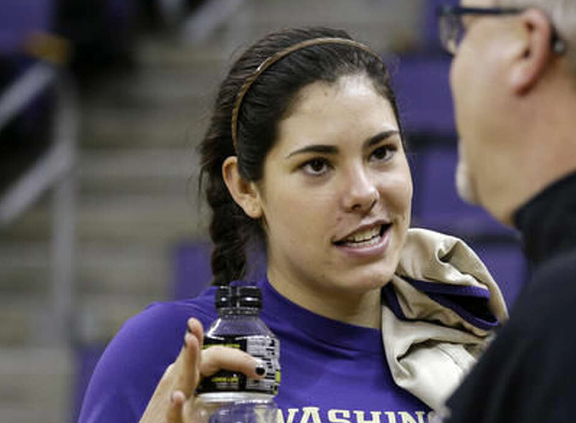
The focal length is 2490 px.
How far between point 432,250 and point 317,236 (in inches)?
10.4

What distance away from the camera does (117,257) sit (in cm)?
1081

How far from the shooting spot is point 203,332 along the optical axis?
3.20 m

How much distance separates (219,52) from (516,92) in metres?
10.8

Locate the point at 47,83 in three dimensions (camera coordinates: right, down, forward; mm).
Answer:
(-1051, -559, 10891)

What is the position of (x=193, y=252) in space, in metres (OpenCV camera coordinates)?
(-0.34, 0.15, 8.95)

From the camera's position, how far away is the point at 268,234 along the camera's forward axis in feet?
12.8

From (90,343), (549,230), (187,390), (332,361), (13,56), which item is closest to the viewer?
(549,230)

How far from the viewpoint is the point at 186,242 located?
9.55 meters

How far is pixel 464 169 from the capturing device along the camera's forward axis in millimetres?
2284

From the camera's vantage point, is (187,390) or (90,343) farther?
(90,343)

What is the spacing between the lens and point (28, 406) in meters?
9.54

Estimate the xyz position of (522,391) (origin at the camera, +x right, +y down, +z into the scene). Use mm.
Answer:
(172, 132, 1822)

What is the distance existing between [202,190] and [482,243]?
11.0 feet

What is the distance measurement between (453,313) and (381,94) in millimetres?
348

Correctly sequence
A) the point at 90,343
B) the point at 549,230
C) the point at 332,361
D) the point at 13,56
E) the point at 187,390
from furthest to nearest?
the point at 13,56
the point at 90,343
the point at 332,361
the point at 187,390
the point at 549,230

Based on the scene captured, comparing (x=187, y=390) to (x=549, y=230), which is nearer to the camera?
(x=549, y=230)

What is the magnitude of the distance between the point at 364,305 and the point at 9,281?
23.4 feet

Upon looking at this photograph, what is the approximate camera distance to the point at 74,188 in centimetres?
1152

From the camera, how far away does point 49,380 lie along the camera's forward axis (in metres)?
9.45

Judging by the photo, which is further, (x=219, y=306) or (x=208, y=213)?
(x=208, y=213)

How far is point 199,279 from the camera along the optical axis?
885cm

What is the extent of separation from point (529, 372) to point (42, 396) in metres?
7.75
